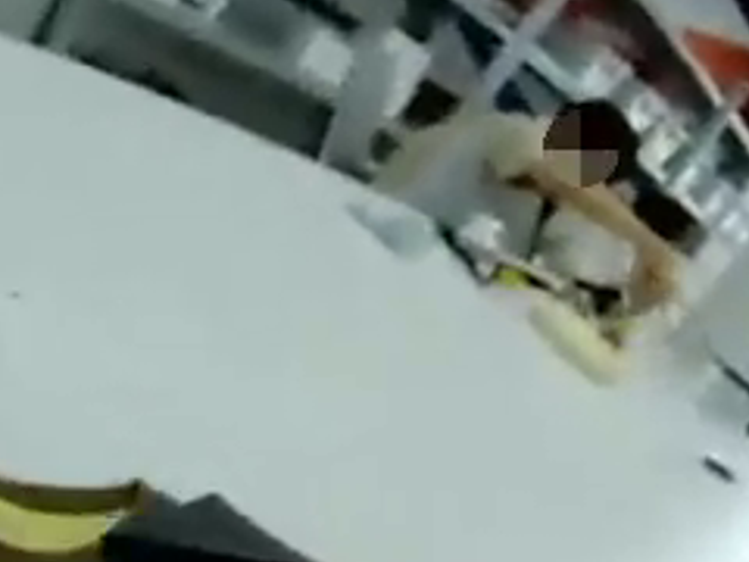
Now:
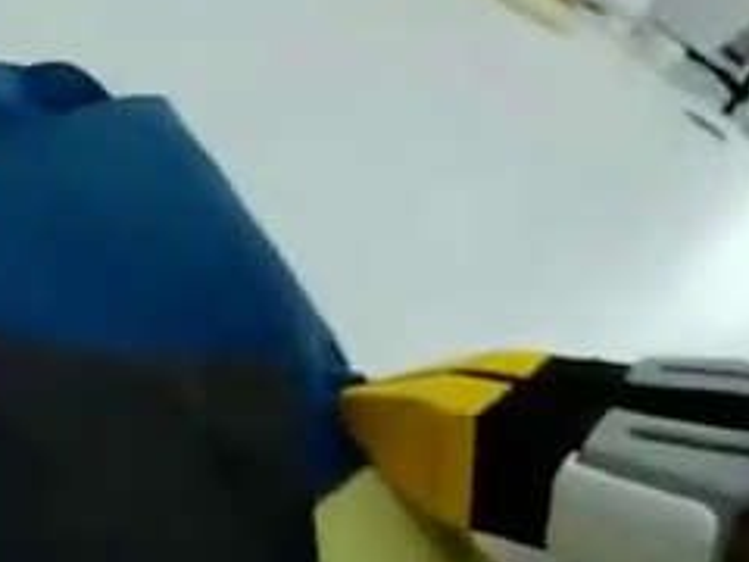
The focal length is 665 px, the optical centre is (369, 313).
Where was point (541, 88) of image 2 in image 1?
[568, 478]
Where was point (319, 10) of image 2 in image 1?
[412, 423]
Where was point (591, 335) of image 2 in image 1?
out of view
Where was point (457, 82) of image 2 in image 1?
[501, 494]
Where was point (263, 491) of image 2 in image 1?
out of view
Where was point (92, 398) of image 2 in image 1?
out of view
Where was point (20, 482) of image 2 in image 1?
out of view
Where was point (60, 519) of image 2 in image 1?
out of view
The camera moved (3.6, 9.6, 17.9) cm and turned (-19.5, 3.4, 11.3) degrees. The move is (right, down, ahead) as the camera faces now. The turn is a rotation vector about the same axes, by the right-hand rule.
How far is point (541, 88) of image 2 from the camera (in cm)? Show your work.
Match in image 1: (568, 478)
Lens distortion: too large to triangulate
Depth by eye ≈ 55.7 cm
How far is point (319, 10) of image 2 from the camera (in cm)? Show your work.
Match in image 1: (412, 423)
Lens distortion: too large to triangulate
Depth by eye ≈ 42.1 cm
